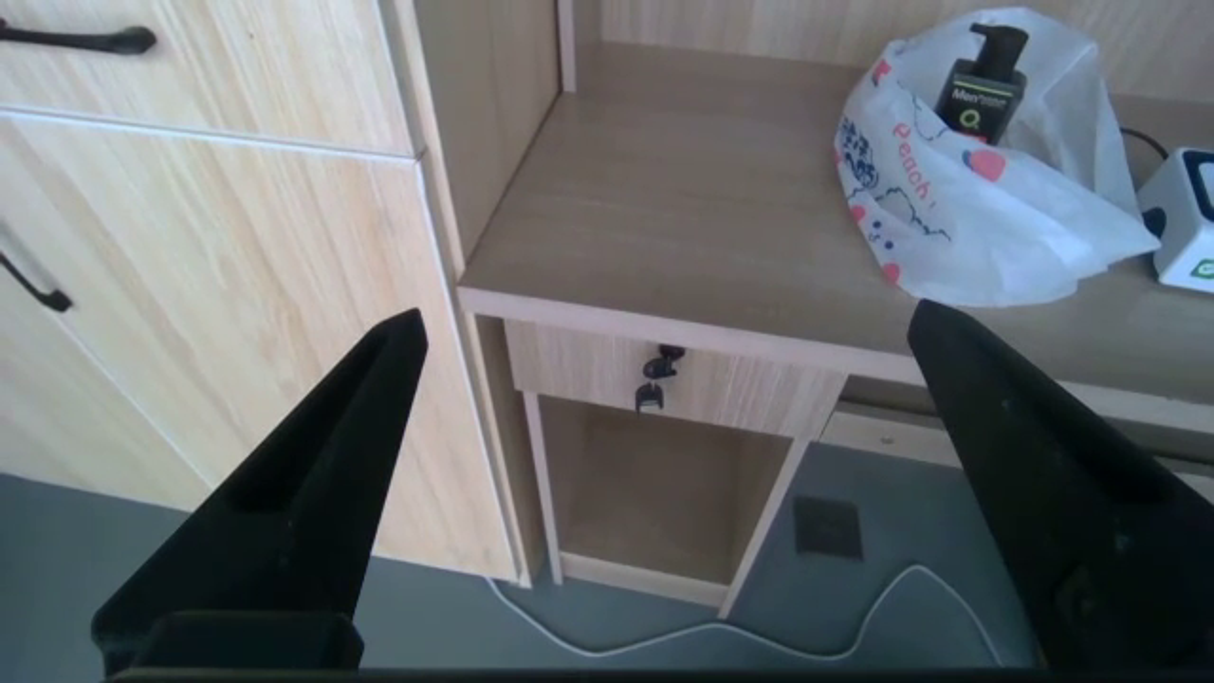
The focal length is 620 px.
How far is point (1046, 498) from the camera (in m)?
0.088
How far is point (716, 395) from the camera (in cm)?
52.8
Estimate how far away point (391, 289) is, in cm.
48.7
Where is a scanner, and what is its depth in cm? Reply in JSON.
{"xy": [1184, 200], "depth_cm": 47.4}
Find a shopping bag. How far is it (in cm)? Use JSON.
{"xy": [987, 209], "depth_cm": 43.3}
